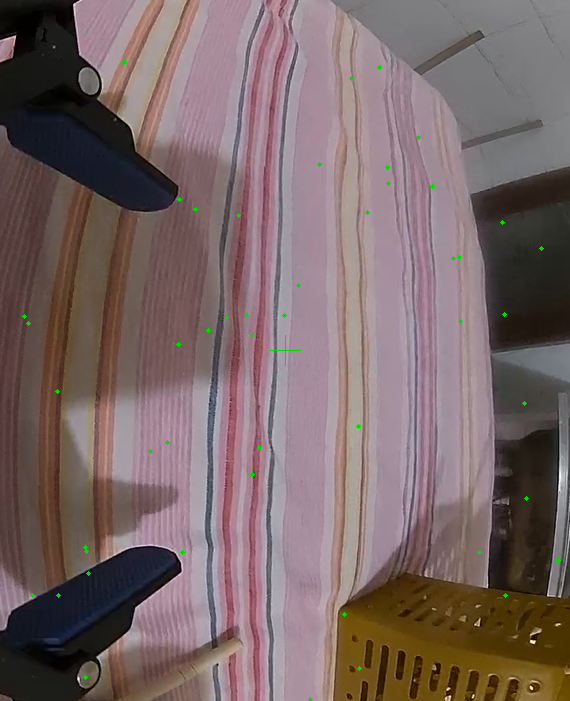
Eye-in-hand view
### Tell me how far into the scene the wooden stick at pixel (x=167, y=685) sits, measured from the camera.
4.6 in.

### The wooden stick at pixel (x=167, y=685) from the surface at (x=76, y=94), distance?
7.4 in.

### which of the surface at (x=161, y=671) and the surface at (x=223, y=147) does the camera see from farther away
The surface at (x=223, y=147).

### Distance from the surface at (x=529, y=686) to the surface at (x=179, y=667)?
6.0 in.

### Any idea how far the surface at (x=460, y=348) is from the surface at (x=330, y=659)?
9.6 in.

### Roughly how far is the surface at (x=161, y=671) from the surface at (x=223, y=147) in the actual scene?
8.9 in.

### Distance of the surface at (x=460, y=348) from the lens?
12.1 in.

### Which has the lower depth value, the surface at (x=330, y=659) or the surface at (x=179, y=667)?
The surface at (x=179, y=667).

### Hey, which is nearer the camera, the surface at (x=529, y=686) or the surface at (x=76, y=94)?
The surface at (x=76, y=94).

